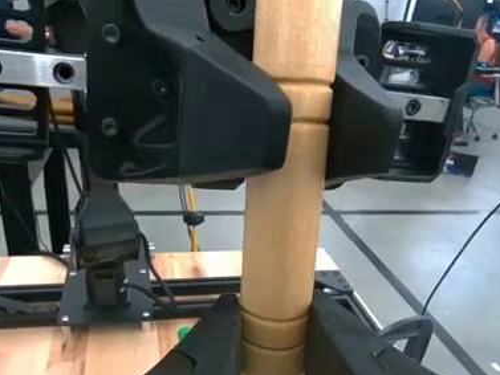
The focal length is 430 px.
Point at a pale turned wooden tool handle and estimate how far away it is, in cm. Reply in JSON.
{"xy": [296, 44], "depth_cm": 8.3}
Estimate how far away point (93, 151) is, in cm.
13.0
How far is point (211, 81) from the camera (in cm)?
9.0
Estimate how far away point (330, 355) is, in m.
0.077
